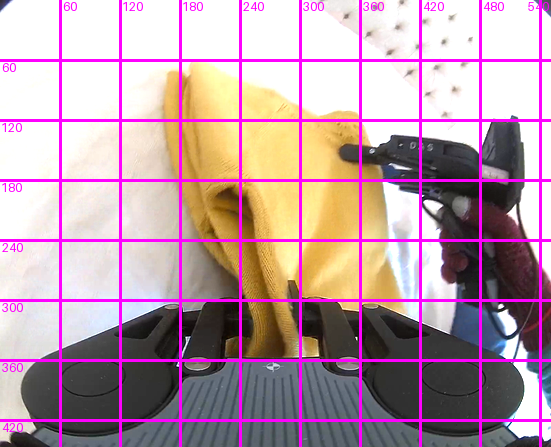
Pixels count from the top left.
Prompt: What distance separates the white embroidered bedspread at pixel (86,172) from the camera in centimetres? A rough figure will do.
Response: 11 cm

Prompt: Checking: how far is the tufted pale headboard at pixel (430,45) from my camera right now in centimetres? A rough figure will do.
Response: 86 cm

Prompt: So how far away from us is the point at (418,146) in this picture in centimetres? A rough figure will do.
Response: 16 cm

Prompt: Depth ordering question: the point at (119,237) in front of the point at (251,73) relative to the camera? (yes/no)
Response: Yes

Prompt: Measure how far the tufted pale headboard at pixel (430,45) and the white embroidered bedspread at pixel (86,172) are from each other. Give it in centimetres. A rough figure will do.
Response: 150 cm

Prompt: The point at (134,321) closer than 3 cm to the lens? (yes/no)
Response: No

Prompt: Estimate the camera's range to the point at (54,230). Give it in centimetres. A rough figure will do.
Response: 9 cm

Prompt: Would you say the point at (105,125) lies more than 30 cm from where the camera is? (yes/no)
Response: No

